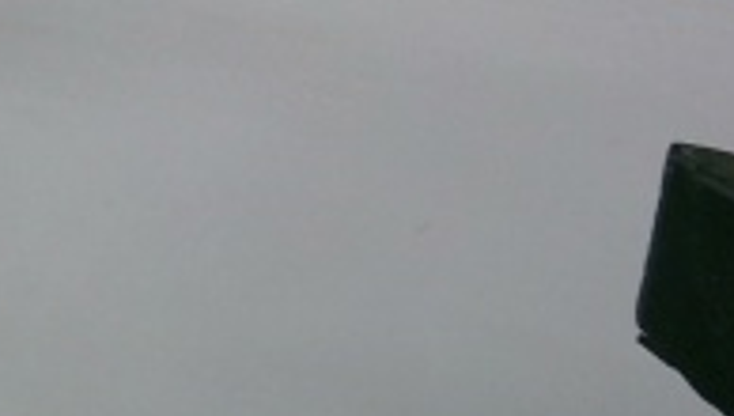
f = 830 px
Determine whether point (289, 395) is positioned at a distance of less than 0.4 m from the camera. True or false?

True

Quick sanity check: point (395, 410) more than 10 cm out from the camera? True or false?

True

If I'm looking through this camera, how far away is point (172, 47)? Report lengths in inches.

About 13.0 in

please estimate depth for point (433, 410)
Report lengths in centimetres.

About 19.6 cm

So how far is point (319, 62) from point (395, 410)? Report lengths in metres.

About 0.166 m

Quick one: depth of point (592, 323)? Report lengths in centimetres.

About 22.1 cm

